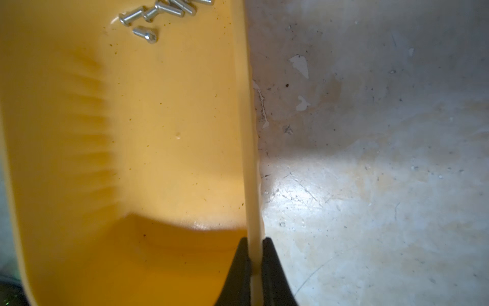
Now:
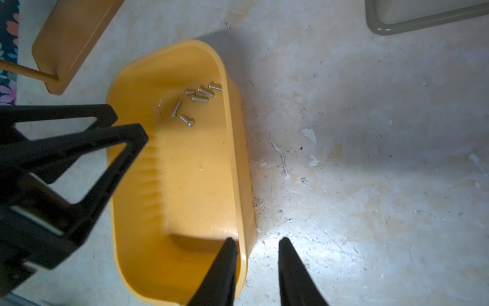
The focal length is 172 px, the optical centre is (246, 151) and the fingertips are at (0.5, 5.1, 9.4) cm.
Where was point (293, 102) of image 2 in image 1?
[281, 11]
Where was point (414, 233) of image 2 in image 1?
[405, 190]
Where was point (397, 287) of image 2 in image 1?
[375, 243]
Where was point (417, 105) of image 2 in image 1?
[452, 27]
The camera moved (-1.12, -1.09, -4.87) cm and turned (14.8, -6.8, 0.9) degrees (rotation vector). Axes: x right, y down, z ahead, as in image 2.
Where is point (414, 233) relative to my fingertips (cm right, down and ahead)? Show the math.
Same point in image 1: (405, 190)
Lens distortion: small
Corrected for the turn = (405, 190) rotated by (-14.8, 6.8, -0.9) degrees = (470, 247)
Shift in x = 470 − 414 = 56 px
Pixels from centre = 470 − 246 = 224 px
Depth = (focal length × move right − pixels from centre × move ahead) / shift = (172 × (-1.12) − 224 × (-4.87)) / 56 = (-192.64 − (-1090.88)) / 56 = 898.24 / 56 = 16.0 cm
Right of the camera ≈ 15.7 cm
Down from the camera ≈ 7.2 cm
From the fingertips = (right, down, depth) − fingertips = (15.7, 7.2, 16.0) − (0.5, 5.1, 9.4) = (15.2, 2.1, 6.6) cm
Between the fingers? no
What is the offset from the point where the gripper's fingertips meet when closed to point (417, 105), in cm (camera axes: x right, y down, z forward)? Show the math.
Same point in image 1: (452, 27)
Lens distortion: small
Corrected for the turn = (452, 27) rotated by (-14.8, 6.8, -0.9) degrees = (470, 69)
Shift in x = 470 − 417 = 53 px
Pixels from centre = 470 − 246 = 224 px
Depth = (focal length × move right − pixels from centre × move ahead) / shift = (172 × (-1.12) − 224 × (-4.87)) / 53 = (-192.64 − (-1090.88)) / 53 = 898.24 / 53 = 16.9 cm
Right of the camera ≈ 16.9 cm
Down from the camera ≈ -4.2 cm
From the fingertips = (right, down, depth) − fingertips = (16.9, -4.2, 16.9) − (0.5, 5.1, 9.4) = (16.4, -9.3, 7.5) cm
Between the fingers? no
